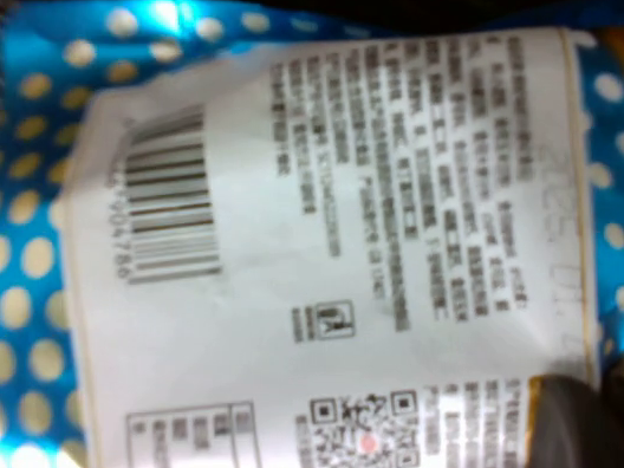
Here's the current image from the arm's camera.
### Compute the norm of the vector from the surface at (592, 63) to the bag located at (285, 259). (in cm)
6.2 cm

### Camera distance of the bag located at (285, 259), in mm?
113 mm

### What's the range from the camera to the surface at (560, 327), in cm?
11.2 cm

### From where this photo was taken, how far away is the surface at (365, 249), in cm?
11.3 cm

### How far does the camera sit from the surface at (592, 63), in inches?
4.8 in

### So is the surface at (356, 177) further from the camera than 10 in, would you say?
No

